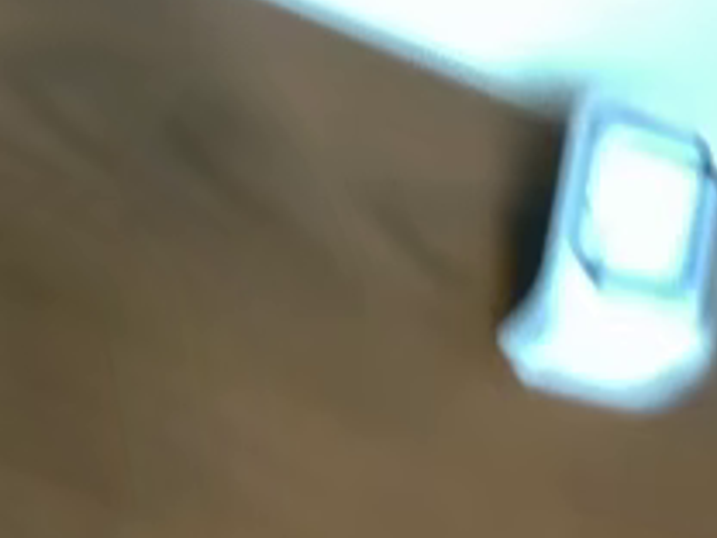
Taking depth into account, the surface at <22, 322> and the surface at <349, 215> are 175 millimetres apart.
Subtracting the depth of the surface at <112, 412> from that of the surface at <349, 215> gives 90 millimetres.
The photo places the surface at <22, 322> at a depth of 478 millimetres.
